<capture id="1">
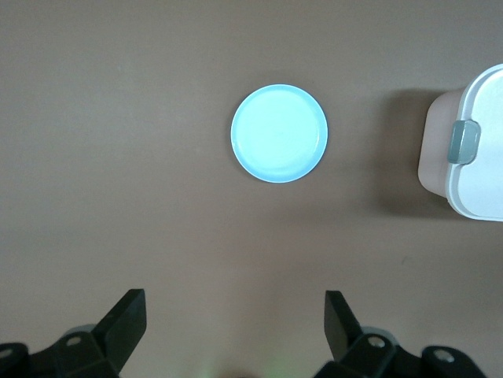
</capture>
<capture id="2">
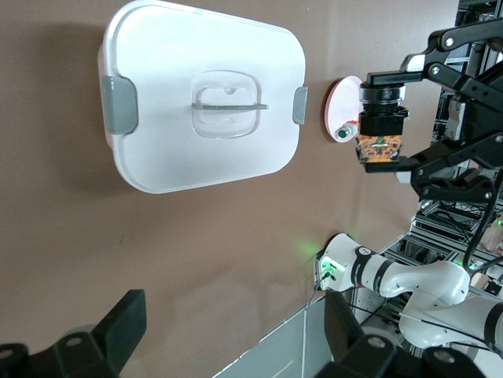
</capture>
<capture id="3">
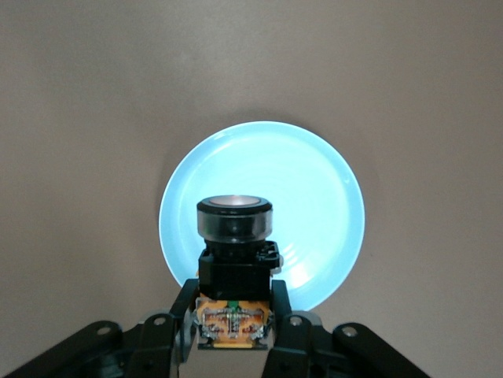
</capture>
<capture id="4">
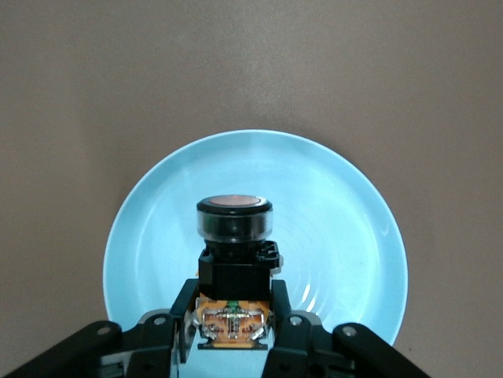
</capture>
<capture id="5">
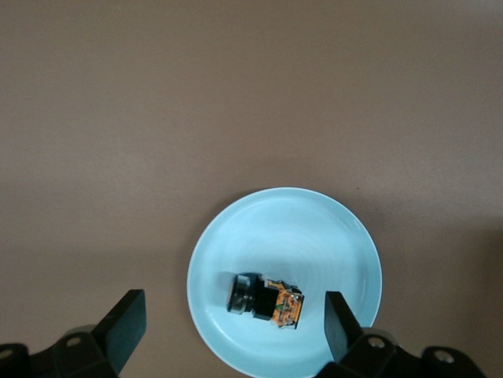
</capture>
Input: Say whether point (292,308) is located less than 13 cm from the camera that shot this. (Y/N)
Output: N
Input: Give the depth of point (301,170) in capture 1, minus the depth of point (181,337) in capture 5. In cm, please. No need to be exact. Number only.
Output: 30
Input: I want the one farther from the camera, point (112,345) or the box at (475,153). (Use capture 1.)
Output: box at (475,153)
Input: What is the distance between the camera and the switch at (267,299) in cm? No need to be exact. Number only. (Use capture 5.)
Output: 28
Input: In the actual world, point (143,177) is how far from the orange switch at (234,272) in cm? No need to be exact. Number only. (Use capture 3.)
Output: 17
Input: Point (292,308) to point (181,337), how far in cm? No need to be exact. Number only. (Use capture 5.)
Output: 12
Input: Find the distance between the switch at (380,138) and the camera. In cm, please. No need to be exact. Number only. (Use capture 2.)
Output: 34
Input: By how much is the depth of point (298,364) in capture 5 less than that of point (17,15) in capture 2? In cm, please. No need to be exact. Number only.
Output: 9
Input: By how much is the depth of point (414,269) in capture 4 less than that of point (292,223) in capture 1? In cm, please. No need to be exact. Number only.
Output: 43
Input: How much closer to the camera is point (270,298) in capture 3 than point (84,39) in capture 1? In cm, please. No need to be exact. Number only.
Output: 41
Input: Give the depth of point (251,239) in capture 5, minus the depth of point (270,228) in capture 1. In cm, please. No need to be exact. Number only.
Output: -33
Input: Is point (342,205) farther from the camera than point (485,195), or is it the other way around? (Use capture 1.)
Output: point (342,205)
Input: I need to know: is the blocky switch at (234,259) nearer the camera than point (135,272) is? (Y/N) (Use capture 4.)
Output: Y
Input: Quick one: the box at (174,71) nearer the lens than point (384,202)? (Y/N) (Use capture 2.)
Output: Y
